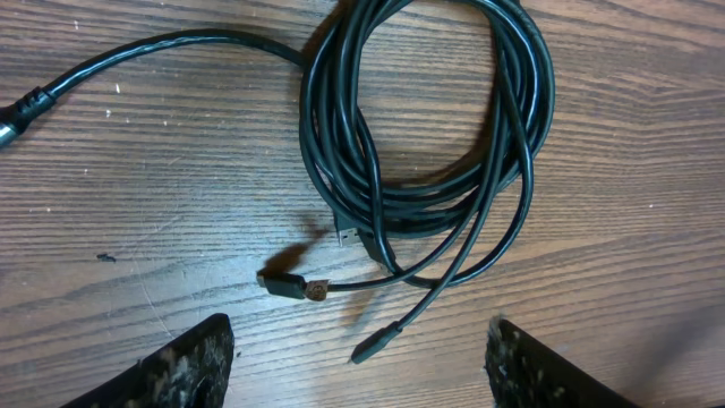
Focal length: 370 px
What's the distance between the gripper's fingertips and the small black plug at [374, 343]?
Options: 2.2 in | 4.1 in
4.1 in
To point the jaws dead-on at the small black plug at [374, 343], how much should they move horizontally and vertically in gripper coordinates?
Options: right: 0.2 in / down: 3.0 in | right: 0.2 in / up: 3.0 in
right: 0.2 in / down: 3.0 in
